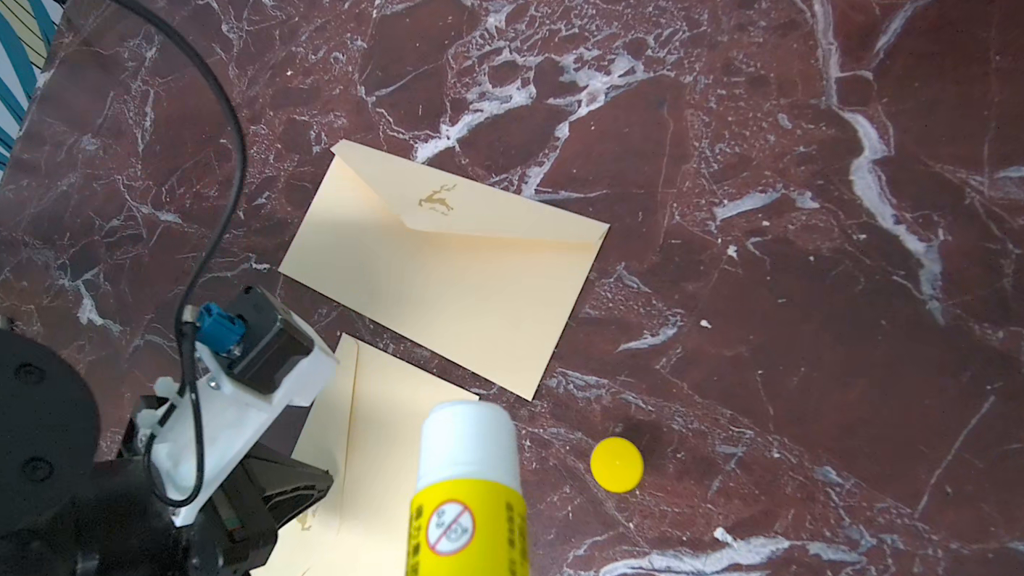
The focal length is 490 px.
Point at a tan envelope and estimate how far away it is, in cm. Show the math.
Position in the image: (453, 259)
Opposite edges: (405, 335), (473, 181)
Size in pixels = sqrt((473 - 405)^2 + (335 - 181)^2) = 168 px
Real size ≈ 10.7 cm
Distance from the camera = focal length * real size / size in pixels = 490 * 10.7 / 168 = 31.2 cm
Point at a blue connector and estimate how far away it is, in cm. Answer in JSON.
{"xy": [221, 328], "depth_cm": 19.0}
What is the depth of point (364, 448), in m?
0.320
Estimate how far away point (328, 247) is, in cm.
36.8
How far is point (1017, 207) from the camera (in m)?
0.230
